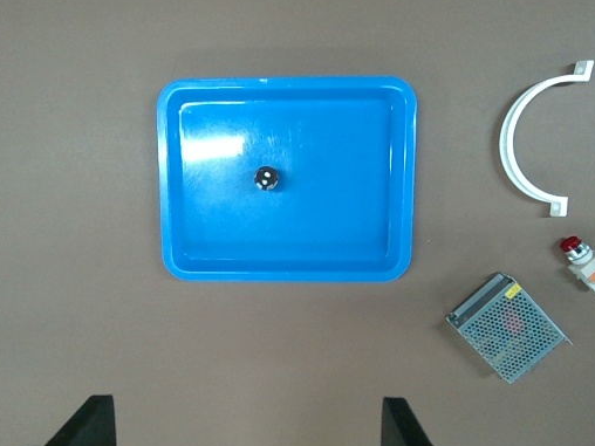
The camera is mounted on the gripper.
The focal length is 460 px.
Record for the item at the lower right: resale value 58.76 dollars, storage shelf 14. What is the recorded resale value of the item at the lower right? Its recorded resale value is 58.76 dollars.
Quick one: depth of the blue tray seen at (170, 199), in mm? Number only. 605
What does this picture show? A blue tray holding a small round black object with white spots sits on a grey-brown surface, with a white curved bracket-like piece, a perforated metal box and a partly visible red-topped white item to its right.
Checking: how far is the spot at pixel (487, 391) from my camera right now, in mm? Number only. 659
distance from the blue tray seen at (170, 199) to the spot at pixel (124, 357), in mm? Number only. 249
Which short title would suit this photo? Blue tray and assorted parts
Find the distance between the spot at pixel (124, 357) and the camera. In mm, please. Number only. 648
